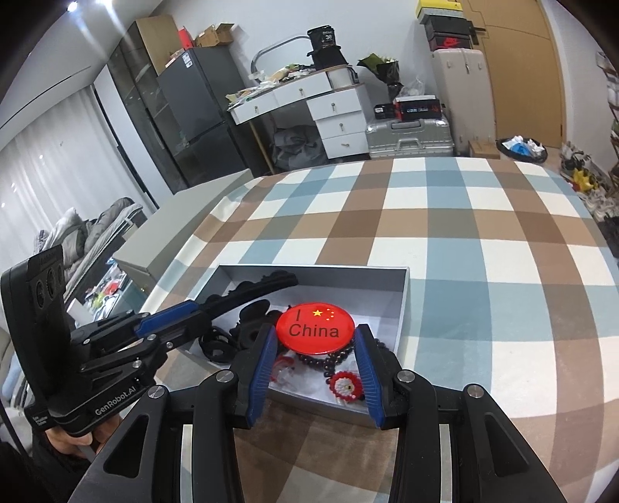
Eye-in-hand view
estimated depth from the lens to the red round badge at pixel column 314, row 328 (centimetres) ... 12.5
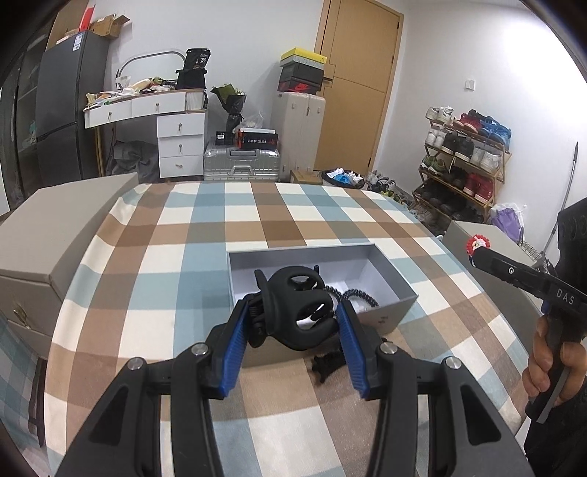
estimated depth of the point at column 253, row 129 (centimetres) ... 123.3
